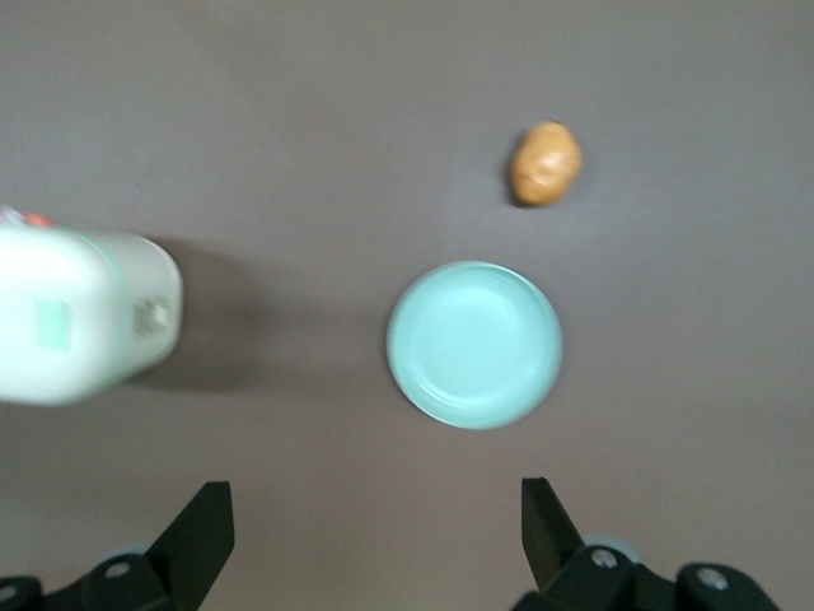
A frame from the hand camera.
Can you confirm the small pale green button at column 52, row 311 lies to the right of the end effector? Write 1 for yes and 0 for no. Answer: 0
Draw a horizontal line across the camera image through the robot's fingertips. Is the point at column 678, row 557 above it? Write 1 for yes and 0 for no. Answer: 0.
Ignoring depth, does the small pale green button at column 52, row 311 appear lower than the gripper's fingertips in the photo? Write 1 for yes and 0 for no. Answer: 0.
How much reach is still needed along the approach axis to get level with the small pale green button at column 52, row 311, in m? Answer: 0.268m along the approach axis.
